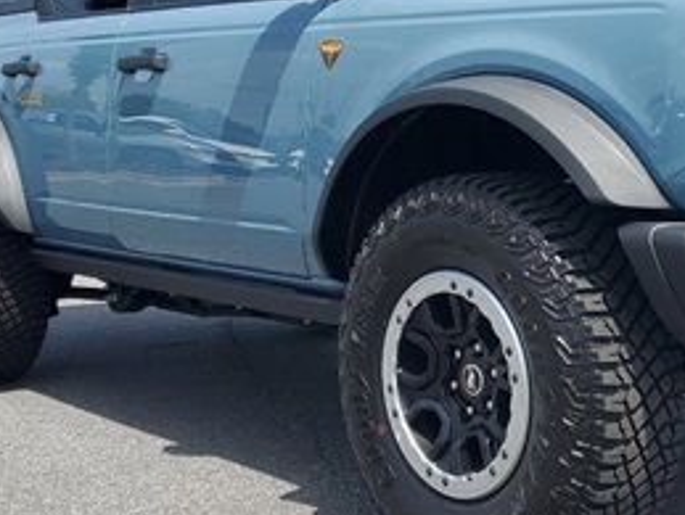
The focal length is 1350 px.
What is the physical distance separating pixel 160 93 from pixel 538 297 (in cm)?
182

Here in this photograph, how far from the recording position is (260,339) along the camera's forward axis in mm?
6596

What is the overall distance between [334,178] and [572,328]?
37.2 inches

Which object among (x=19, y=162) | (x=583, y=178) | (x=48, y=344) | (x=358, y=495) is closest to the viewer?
(x=583, y=178)

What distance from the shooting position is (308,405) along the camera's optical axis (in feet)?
17.0

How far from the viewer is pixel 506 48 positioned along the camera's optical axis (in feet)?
10.4

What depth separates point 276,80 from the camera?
3.86 meters

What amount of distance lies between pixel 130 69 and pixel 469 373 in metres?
1.83

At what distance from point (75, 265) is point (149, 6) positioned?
3.28ft

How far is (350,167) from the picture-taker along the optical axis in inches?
142

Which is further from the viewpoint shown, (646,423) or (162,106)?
(162,106)

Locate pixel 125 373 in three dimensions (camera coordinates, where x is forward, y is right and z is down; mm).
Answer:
(5908, -909, 485)

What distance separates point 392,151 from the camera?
12.0ft

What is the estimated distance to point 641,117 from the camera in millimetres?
2852

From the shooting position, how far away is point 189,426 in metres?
4.93

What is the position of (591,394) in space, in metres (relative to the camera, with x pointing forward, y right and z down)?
(2.88, 0.53, 0.29)

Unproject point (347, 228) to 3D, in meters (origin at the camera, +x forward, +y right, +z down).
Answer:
(3.76, 0.02, -0.08)

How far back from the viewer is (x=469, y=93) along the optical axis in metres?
3.15

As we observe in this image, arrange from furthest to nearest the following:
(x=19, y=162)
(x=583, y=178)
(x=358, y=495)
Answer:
1. (x=19, y=162)
2. (x=358, y=495)
3. (x=583, y=178)

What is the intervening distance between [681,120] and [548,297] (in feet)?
1.60

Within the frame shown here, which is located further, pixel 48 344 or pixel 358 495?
pixel 48 344

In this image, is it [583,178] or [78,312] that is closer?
[583,178]

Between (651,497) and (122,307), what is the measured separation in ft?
8.37
